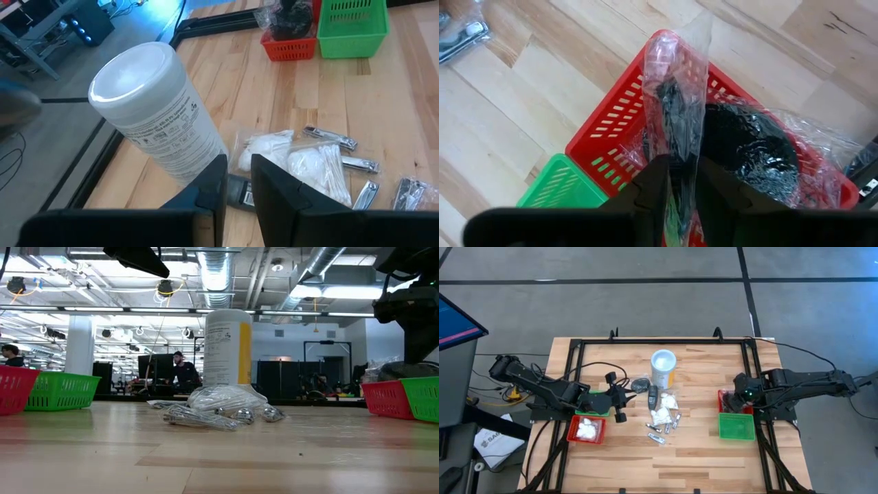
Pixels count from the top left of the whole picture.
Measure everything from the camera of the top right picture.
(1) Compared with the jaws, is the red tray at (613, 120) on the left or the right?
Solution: Left, no doubt.
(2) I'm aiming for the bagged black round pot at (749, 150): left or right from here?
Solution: Right, I think.
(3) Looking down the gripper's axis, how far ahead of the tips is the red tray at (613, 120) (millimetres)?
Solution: That'd be 64 mm.
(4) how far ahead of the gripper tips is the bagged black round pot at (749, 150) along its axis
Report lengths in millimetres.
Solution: 28 mm.
